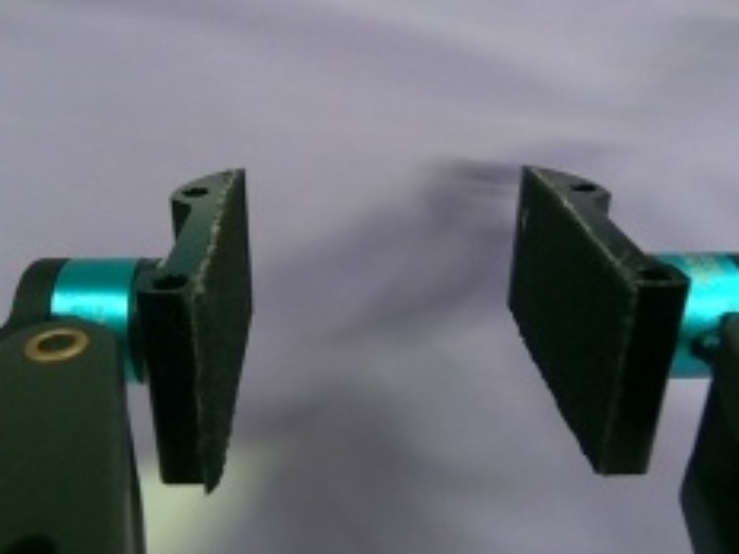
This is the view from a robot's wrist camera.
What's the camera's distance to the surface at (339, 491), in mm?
Somewhere near 136 mm.
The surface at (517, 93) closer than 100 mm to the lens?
no
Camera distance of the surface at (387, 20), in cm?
It's roughly 21.5 cm from the lens.
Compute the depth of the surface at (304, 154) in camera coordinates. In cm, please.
Depth: 18.3 cm.
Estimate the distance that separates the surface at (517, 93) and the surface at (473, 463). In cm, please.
Around 10.8 cm.
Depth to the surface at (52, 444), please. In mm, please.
It's roughly 60 mm from the lens.
